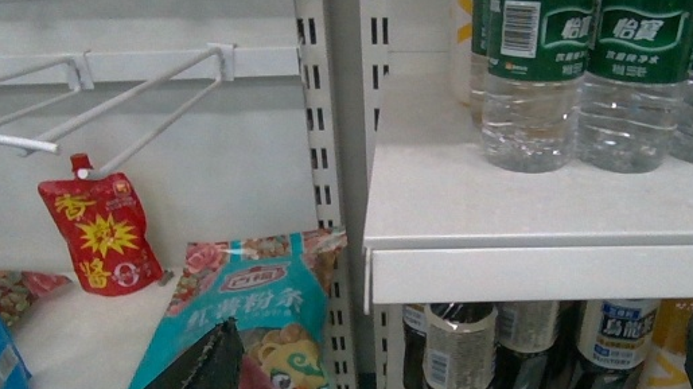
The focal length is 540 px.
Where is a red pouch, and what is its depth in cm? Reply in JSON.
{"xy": [100, 220], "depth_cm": 61.2}
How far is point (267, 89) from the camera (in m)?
0.598
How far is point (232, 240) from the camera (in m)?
0.689
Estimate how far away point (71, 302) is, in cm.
64.1
